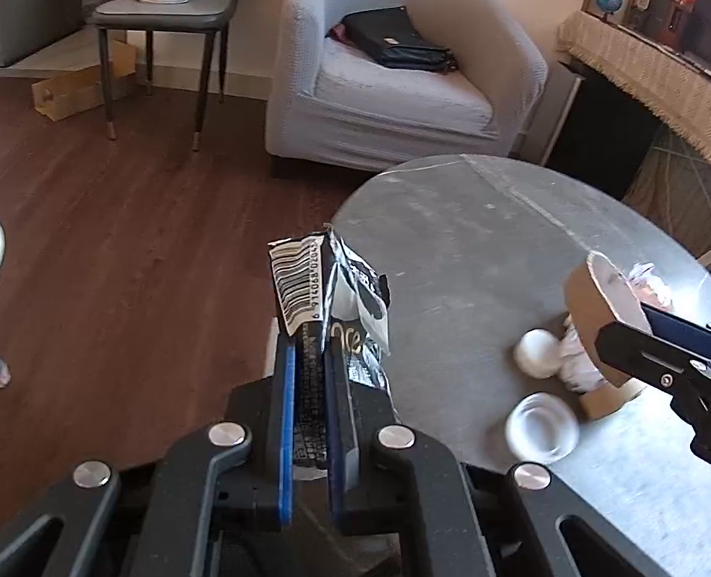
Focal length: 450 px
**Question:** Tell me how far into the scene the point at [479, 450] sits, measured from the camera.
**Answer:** around 8.2in

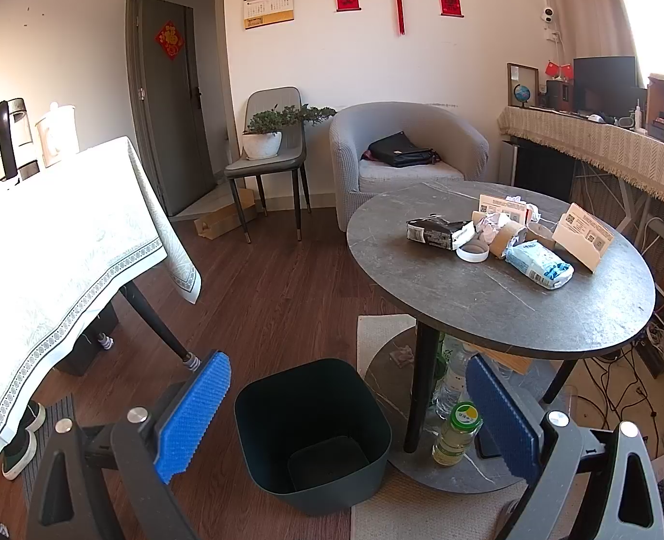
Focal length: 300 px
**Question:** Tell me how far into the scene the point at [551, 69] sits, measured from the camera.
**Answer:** around 46.6in

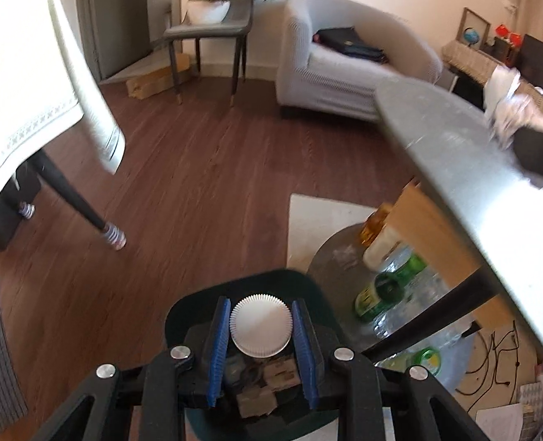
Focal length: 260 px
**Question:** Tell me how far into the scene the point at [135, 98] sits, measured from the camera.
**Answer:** around 51.0in

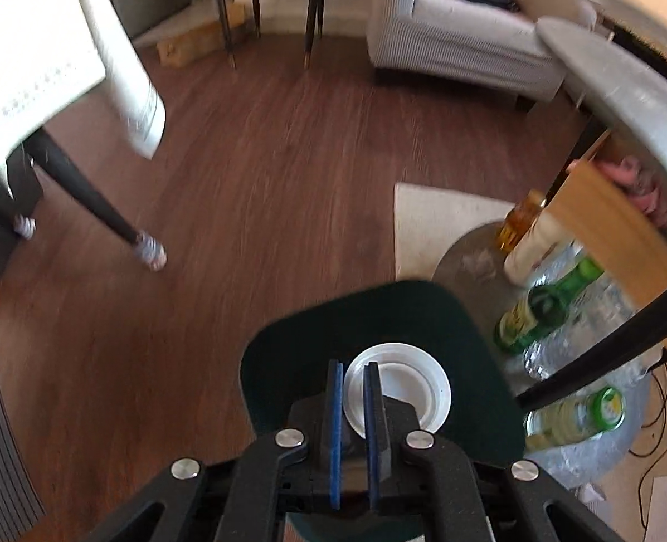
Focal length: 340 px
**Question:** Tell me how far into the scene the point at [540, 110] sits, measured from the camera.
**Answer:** around 43.9in

